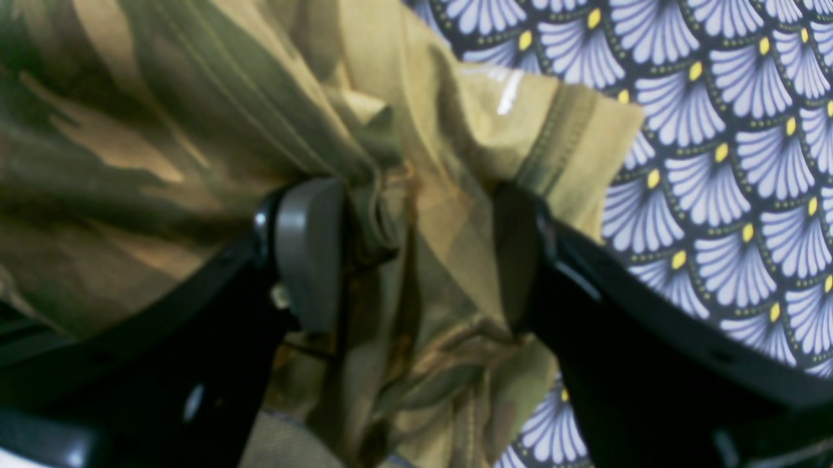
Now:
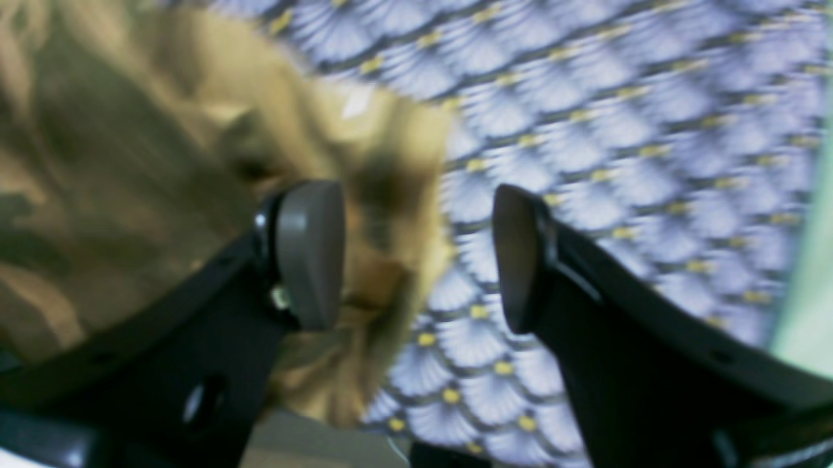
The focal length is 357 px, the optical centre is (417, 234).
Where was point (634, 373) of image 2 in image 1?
on the gripper
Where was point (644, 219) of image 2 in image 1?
out of view
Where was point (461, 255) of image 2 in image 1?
hidden
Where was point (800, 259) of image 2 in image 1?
out of view
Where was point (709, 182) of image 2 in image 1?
out of view
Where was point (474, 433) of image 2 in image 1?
out of view
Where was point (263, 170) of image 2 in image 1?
[393, 171]
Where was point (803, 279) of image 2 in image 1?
out of view
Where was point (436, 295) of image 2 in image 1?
hidden
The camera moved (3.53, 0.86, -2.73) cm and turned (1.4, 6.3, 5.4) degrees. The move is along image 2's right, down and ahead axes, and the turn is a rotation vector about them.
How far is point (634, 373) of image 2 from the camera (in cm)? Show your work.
In image 1: it moves with the camera, so can't triangulate
Depth ≈ 6.3 cm
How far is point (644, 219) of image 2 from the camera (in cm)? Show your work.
In image 1: out of view, so can't triangulate
Depth ≈ 16.6 cm
